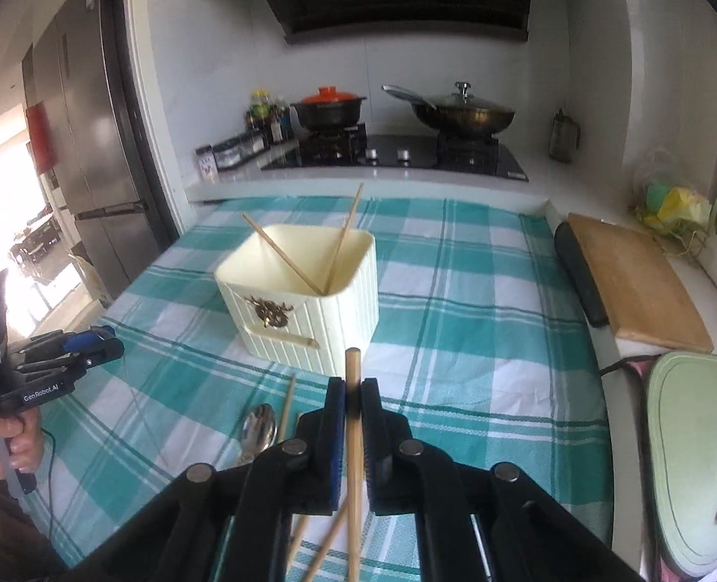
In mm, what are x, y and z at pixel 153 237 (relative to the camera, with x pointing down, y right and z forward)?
(-205, -748, 947)

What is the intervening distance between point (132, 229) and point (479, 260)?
3.976 ft

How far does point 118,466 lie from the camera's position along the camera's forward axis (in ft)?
0.815

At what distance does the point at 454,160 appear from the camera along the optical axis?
788 millimetres

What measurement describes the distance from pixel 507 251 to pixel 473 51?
872 millimetres

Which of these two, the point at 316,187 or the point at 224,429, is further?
the point at 316,187

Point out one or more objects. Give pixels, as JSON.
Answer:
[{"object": "slender bamboo chopstick", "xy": [354, 438]}]

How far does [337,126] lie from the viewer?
0.883 m

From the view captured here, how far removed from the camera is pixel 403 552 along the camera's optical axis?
0.195m

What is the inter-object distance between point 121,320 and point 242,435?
387mm

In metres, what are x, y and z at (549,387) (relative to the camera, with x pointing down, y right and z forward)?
(0.113, 0.229, 0.305)

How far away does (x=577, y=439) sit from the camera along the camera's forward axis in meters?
0.247

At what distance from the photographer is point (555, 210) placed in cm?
53.8

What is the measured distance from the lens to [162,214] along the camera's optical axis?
0.855m

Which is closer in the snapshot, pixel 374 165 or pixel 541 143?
pixel 374 165

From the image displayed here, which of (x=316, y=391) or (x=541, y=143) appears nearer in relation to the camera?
(x=316, y=391)

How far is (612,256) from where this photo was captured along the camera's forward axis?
37.1cm

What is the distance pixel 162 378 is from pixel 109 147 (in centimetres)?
95.4
